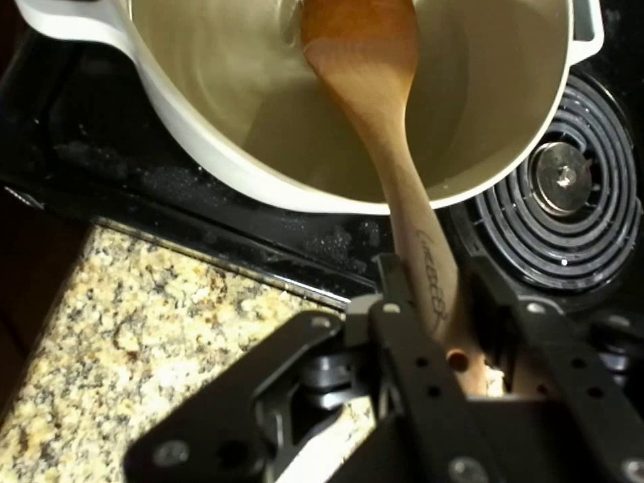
Prompt: depth of the wooden spatula at 404,184
Tell me briefly.
Response: 17.5 cm.

Prompt: depth of the surface at 15,410
Tell me briefly.
Response: 31.7 cm.

Prompt: depth of the liquid at 229,70
Tell me briefly.
Response: 30.9 cm.

Prompt: depth of the surface at 337,246
Tell me briefly.
Response: 33.6 cm.

